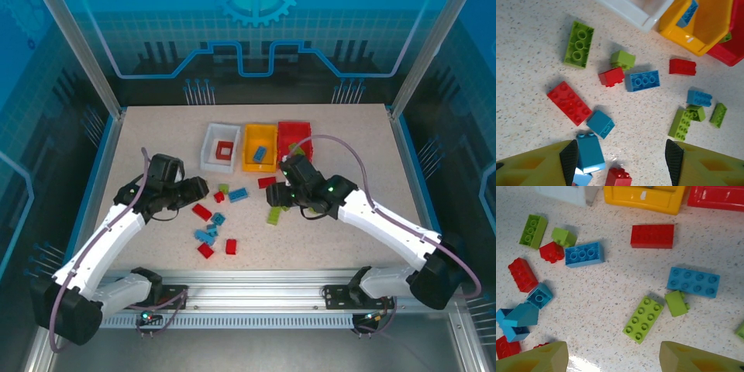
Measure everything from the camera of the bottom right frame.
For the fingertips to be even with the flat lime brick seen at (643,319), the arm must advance 127 mm.
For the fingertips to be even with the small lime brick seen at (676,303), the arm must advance 119 mm.
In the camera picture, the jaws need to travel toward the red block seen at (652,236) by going up.
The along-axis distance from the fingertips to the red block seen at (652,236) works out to 194 mm.
